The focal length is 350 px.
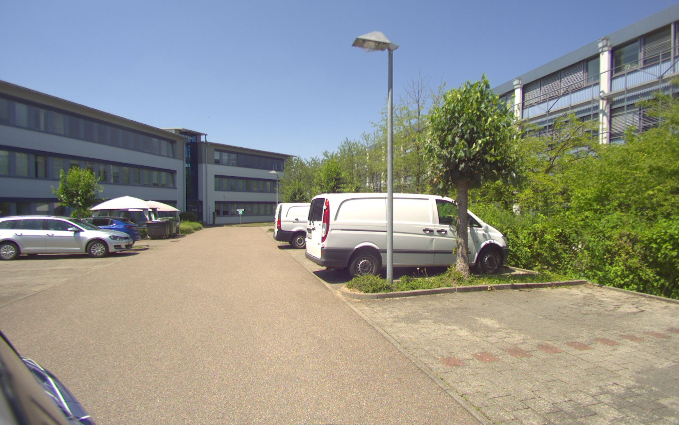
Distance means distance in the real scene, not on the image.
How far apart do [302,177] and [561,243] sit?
35731mm

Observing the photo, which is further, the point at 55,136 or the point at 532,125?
the point at 55,136

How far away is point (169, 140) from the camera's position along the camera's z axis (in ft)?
124

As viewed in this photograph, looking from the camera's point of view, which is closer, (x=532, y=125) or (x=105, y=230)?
(x=532, y=125)

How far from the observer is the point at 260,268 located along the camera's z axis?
938 centimetres

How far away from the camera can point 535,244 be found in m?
8.60

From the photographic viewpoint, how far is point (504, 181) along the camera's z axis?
675 centimetres

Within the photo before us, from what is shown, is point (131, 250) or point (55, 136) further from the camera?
point (55, 136)

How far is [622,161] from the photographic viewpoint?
823 centimetres

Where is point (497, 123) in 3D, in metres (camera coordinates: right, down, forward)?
(3.03, -1.59, 6.55)

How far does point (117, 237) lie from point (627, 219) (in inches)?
595

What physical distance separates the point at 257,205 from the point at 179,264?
40186 millimetres

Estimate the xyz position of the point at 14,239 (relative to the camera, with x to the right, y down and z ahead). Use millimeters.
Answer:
(-10731, 915, 11845)

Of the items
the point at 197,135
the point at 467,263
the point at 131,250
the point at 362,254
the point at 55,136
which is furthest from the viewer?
the point at 197,135

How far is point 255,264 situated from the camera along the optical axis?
1014 cm

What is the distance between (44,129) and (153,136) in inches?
432

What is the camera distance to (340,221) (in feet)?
24.0

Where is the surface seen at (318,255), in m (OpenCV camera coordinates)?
(-0.33, 0.90, 7.48)

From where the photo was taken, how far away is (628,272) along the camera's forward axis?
6651mm

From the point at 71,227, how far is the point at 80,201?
2714 millimetres

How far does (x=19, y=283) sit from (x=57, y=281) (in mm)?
645

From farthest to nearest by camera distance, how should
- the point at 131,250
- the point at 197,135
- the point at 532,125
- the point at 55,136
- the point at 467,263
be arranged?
the point at 197,135 → the point at 55,136 → the point at 131,250 → the point at 532,125 → the point at 467,263

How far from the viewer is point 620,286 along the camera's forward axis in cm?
656
